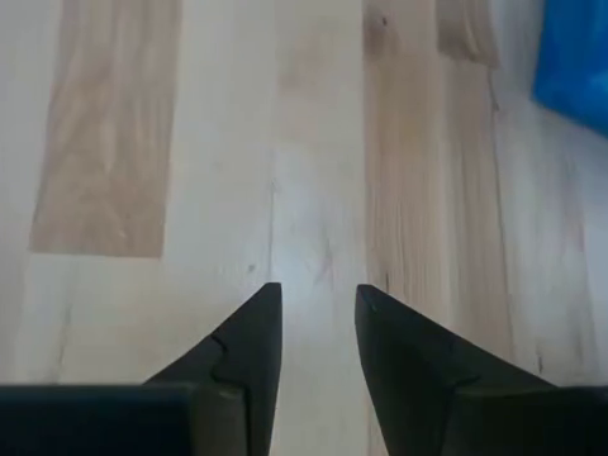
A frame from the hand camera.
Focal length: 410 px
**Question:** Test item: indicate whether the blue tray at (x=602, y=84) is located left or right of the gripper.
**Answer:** Pretty sure it's right.

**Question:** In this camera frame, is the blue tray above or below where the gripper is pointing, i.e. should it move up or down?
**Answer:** Nudge it up.

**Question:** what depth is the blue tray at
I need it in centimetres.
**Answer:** That's 19.7 cm.

